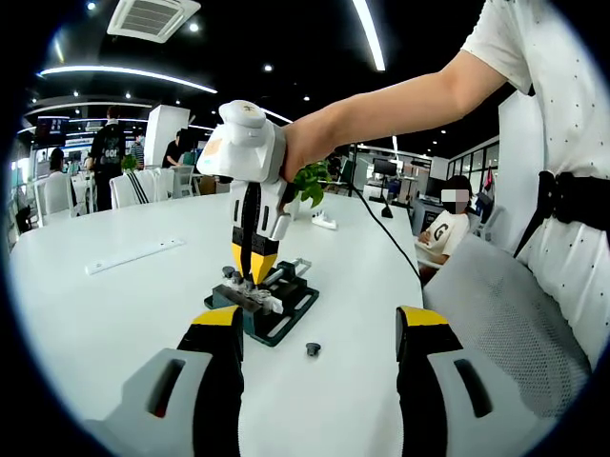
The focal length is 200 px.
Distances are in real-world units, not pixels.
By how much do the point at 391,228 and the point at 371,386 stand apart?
2.596 ft

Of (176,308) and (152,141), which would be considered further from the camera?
(152,141)

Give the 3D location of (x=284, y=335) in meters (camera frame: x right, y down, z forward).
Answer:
(-0.042, 0.151, 0.240)

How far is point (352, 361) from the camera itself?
20.8cm

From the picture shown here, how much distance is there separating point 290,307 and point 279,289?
32 mm

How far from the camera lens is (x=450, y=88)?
0.165 m

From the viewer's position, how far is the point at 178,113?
4.069m

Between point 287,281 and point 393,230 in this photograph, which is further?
point 393,230

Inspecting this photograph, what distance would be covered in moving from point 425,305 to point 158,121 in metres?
6.267

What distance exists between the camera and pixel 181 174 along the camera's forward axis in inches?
101.63

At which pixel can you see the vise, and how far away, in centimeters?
(286, 318), 27.7 centimeters

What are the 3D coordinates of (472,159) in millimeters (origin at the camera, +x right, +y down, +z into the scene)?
(4034, -1651, 3819)

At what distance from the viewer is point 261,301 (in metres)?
0.242

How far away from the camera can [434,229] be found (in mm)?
1133

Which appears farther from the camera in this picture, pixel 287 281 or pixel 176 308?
pixel 287 281

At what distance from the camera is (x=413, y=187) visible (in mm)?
4857

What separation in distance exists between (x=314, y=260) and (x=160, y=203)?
0.896 meters

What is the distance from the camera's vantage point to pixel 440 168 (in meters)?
5.245
